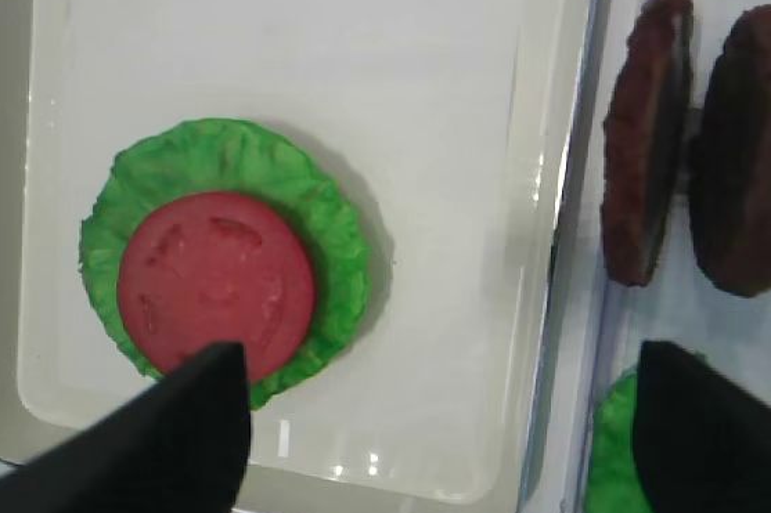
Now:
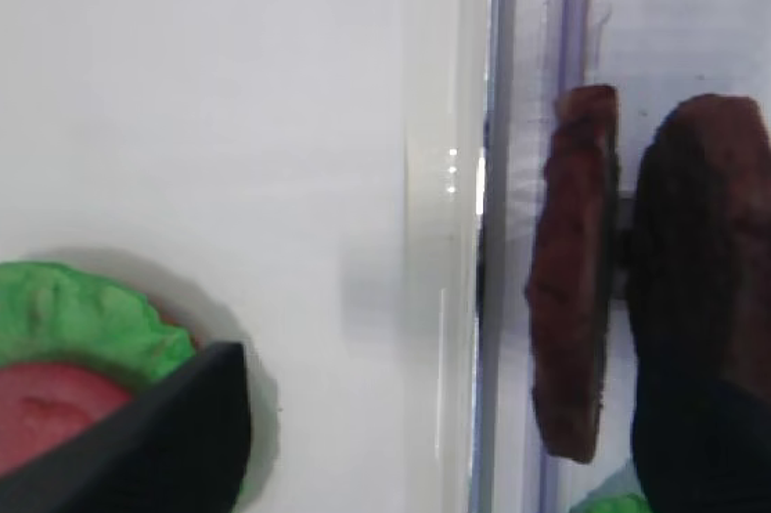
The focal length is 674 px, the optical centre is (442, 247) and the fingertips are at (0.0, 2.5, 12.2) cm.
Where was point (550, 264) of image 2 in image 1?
[625, 99]
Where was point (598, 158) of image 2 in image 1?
[671, 29]
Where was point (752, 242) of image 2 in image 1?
out of view
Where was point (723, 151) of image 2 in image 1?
[769, 31]
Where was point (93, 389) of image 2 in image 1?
[262, 217]
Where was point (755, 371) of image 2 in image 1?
[770, 186]
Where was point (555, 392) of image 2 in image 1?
[618, 200]
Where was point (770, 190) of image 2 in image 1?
out of view
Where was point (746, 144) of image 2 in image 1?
out of view
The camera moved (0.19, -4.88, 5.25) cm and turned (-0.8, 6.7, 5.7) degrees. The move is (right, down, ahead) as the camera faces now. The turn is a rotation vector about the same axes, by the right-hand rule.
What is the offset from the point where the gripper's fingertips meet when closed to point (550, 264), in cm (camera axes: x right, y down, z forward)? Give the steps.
Match in image 1: (625, 99)
Lens distortion: small
Without the rotation = (625, 99) rotated by (0.8, -6.7, -5.7) degrees = (528, 79)
Disparity in y = 79 - 264 = -185 px
Pixels from centre = 79 - 247 = -168 px
Depth = (focal length * move down - pixels from centre * move ahead) / disparity = (674 * (-4.88) - (-168) * 5.25) / (-185) = (-3289.12 - (-882)) / (-185) = -2407.12 / (-185) = 13.0 cm
Right of the camera = (x - centre x) * depth / focal length = (550 - 442) * 13.0 / 674 = 2.1 cm
Down from the camera = (y - centre y) * depth / focal length = (264 - 247) * 13.0 / 674 = 0.3 cm
From the fingertips = (right, down, depth) - fingertips = (2.1, 0.3, 13.0) - (0.0, 2.5, 12.2) = (2.1, -2.2, 0.8) cm
Between the fingers? maybe
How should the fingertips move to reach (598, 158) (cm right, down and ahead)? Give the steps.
Match in image 1: (671, 29)
Lens distortion: small
Without the rotation = (671, 29) rotated by (0.8, -6.7, -5.7) degrees = (565, 8)
Disparity in y = 8 - 158 = -150 px
Pixels from centre = 8 - 247 = -239 px
Depth = (focal length * move down - pixels from centre * move ahead) / disparity = (674 * (-4.88) - (-239) * 5.25) / (-150) = (-3289.12 - (-1254.75)) / (-150) = -2034.37 / (-150) = 13.6 cm
Right of the camera = (x - centre x) * depth / focal length = (598 - 442) * 13.6 / 674 = 3.1 cm
Down from the camera = (y - centre y) * depth / focal length = (158 - 247) * 13.6 / 674 = -1.8 cm
From the fingertips = (right, down, depth) - fingertips = (3.1, -1.8, 13.6) - (0.0, 2.5, 12.2) = (3.1, -4.3, 1.4) cm
Between the fingers? no
